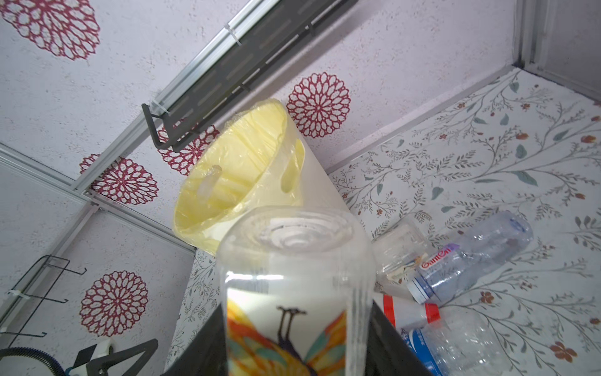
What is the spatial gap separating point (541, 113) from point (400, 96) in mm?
266

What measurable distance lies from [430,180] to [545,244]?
18.7 centimetres

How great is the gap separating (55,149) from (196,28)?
0.536 m

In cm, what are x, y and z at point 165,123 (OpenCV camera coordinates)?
(-32.1, -13.3, 50.2)

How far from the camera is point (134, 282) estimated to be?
69.6 cm

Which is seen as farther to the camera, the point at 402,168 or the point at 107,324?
the point at 107,324

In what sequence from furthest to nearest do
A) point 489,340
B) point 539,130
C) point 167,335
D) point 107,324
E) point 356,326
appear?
point 167,335 → point 107,324 → point 539,130 → point 489,340 → point 356,326

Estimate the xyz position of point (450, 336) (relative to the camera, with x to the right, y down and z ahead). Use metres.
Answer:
(0.222, 0.210, 0.305)

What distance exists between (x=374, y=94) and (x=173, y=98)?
49.3 centimetres

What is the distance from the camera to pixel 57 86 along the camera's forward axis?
0.476 metres

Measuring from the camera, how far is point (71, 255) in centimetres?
59.5

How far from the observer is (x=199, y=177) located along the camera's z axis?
450mm

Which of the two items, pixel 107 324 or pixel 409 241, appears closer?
pixel 409 241

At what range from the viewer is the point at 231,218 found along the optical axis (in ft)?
0.856

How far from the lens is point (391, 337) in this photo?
0.066 meters

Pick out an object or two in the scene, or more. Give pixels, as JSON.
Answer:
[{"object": "clear bottle", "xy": [293, 286]}]

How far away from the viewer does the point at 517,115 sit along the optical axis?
0.417 m

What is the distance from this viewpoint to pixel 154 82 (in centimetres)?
48.6
